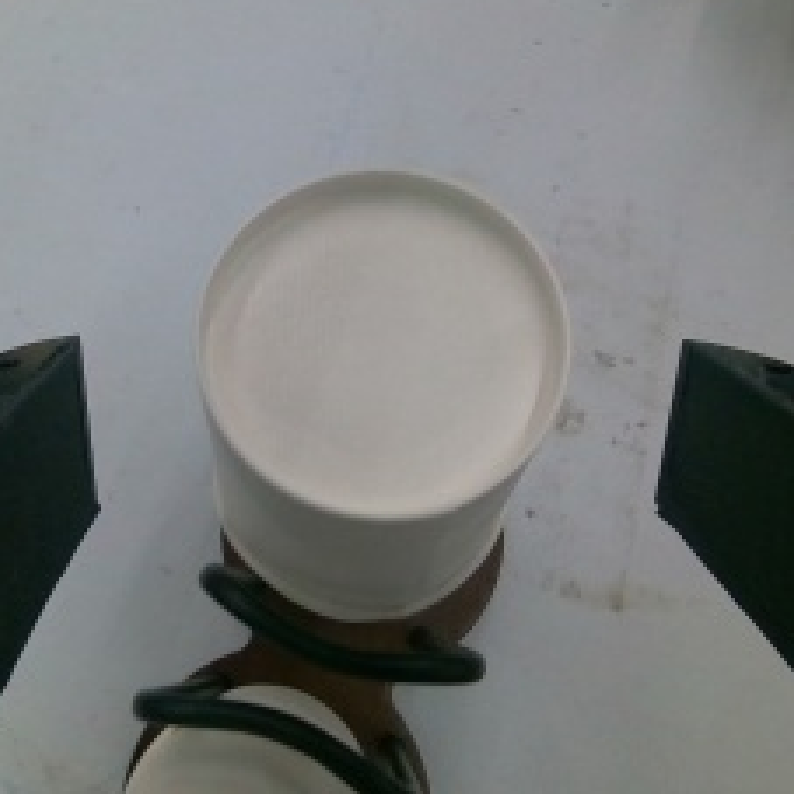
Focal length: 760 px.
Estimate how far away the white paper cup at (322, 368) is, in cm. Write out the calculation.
True size ≈ 5.3 cm
Opposite edges: (199, 311), (522, 463)
Size in the image = √((522 - 199)² + (463 - 311)²) = 357 px
Distance = focal length · true size / size in the image = 760 · 5.3 / 357 = 11.3 cm
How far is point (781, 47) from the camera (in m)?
0.36
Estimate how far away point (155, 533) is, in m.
0.30
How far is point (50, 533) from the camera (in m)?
0.09
